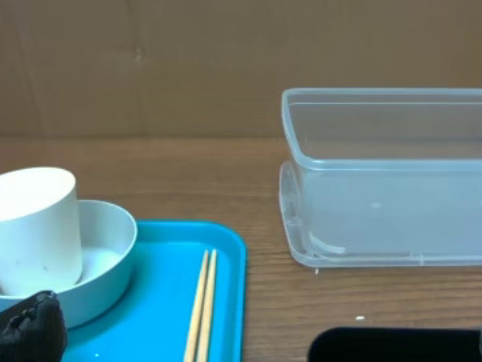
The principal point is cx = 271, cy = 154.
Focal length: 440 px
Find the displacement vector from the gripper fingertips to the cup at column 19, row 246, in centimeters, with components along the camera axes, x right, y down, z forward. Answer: -17.0, 2.7, 19.9
